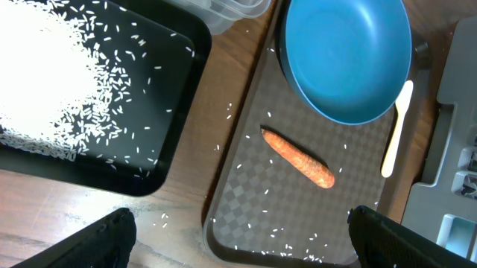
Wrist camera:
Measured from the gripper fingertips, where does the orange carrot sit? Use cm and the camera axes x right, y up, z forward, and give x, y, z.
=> (8.4, -0.2, 23.1)
